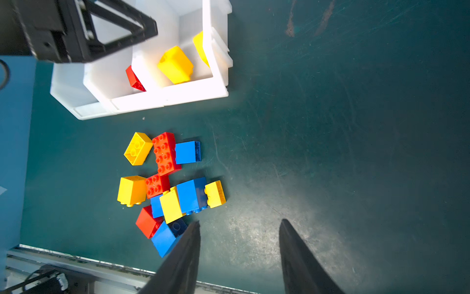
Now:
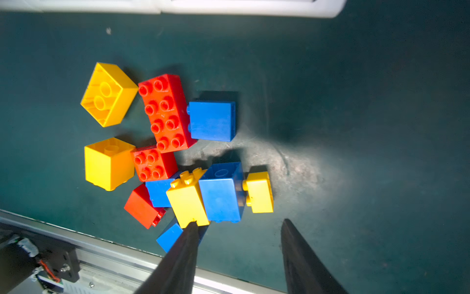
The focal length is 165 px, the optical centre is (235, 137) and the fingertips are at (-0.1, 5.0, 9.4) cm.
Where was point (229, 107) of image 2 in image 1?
[193, 143]
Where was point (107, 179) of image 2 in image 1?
[129, 196]
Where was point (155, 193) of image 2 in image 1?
[155, 206]
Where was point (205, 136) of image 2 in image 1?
[183, 161]
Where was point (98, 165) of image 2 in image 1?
[126, 187]
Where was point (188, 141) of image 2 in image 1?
[174, 166]
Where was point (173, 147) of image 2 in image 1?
[166, 170]
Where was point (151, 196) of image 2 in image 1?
[153, 210]
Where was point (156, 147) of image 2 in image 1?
[158, 173]
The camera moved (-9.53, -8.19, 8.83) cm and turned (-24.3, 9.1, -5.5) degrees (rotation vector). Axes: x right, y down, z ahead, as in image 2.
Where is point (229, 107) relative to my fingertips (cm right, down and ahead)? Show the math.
Match in image 1: (193, 143)
Lens distortion: small
Corrected for the turn = (193, 143) rotated by (24.3, -9.1, 5.5) degrees = (161, 61)
Disparity in x = 161 - 229 = -68 px
Pixels from centre = 161 - 235 = -74 px
Depth = (focal length * move right - pixels from centre * move ahead) / disparity = (165 * (-9.53) - (-74) * 8.83) / (-68) = (-1572.45 - (-653.42)) / (-68) = -919.03 / (-68) = 13.5 cm
Right of the camera ≈ -0.5 cm
Down from the camera ≈ -2.3 cm
From the fingertips = (right, down, depth) - fingertips = (-0.5, -2.3, 13.5) - (-0.1, 5.0, 9.4) = (-0.4, -7.3, 4.1) cm
Would closing now pinch that exact spot? no
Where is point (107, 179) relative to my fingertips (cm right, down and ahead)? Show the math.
Match in image 1: (129, 196)
Lens distortion: small
Corrected for the turn = (129, 196) rotated by (24.3, -9.1, 5.5) degrees = (92, 114)
Disparity in y = 114 - 179 = -65 px
Pixels from centre = 114 - 137 = -23 px
Depth = (focal length * move down - pixels from centre * move ahead) / disparity = (165 * (-8.19) - (-23) * 8.83) / (-65) = (-1351.35 - (-203.09)) / (-65) = -1148.26 / (-65) = 17.7 cm
Right of the camera ≈ -13.8 cm
Down from the camera ≈ 4.3 cm
From the fingertips = (right, down, depth) - fingertips = (-13.8, 4.3, 17.7) - (-0.1, 5.0, 9.4) = (-13.7, -0.7, 8.3) cm
Would closing now pinch that exact spot? no
